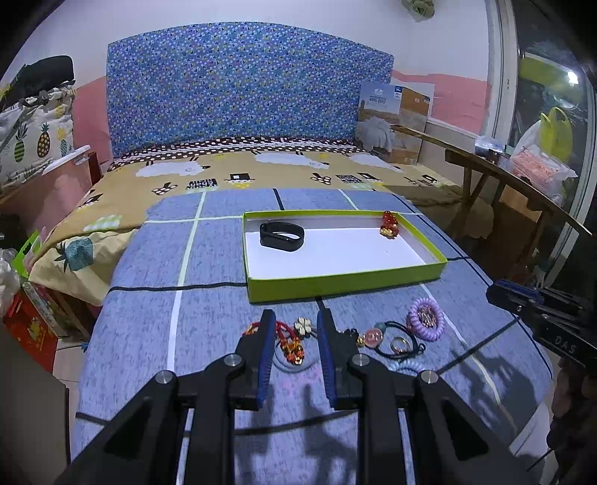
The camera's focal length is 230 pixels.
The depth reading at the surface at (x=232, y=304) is 23.4 cm.
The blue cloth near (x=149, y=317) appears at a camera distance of 20.0 cm.
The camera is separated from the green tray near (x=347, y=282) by 25.0 cm.
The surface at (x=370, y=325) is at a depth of 22.8 cm.
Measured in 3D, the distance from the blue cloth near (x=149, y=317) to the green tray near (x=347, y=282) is 21.9 cm.
